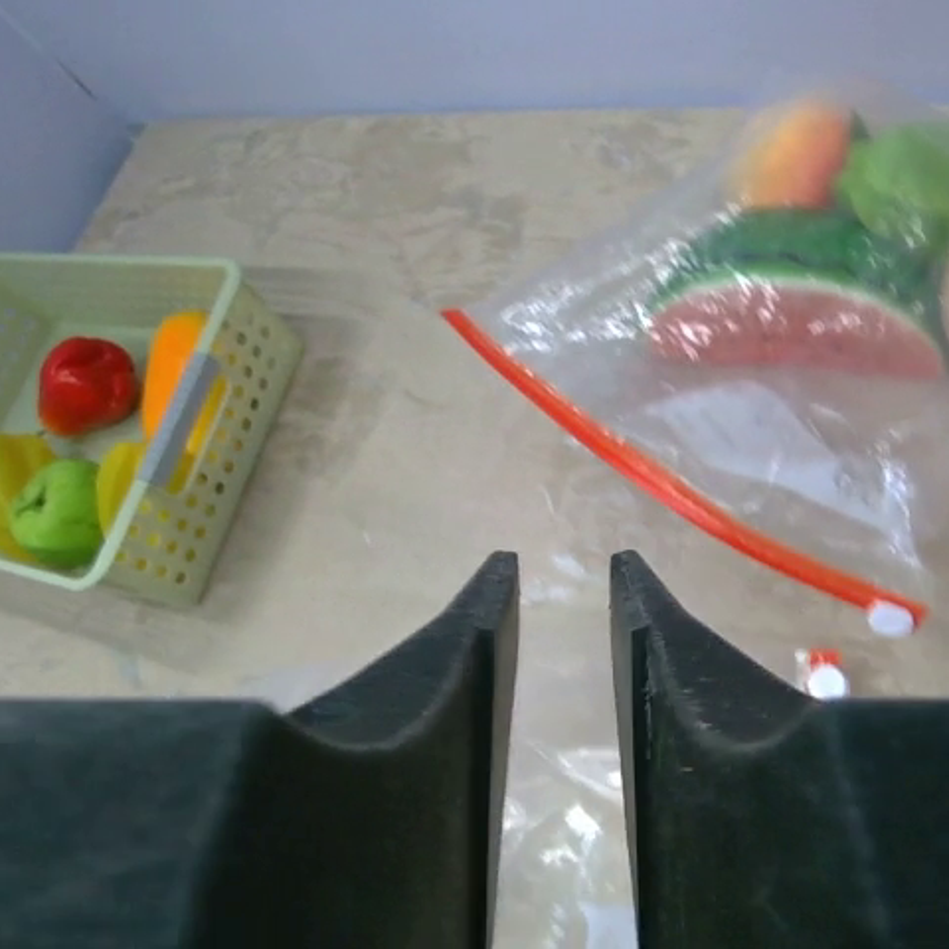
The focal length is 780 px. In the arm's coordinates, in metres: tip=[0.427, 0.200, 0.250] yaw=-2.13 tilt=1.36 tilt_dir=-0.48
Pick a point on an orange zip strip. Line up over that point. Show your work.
Orange zip strip: pixel (600, 439)
Spot straight below the gripper: (745, 733)
Offset right in the image ≈ -0.040 m
Offset up in the image ≈ 0.115 m
Image right, in the arm's axes = (cos(yaw), sin(yaw)) = (cos(-2.13), sin(-2.13)) = (-0.531, -0.848)
Image up, in the arm's axes = (-sin(yaw), cos(yaw)) = (0.848, -0.531)
Move = offset right · image right + offset up · image up = -0.040 · (-0.531, -0.848) + 0.115 · (0.848, -0.531) = (0.119, -0.027) m
New position = tip + move = (0.427, 0.200) + (0.119, -0.027) = (0.546, 0.173) m
Distance to move = √(0.119² + (-0.027)²) = 0.122 m
Already lined up (within 0.02 m)? 0.122 ≥ 0.02, so no
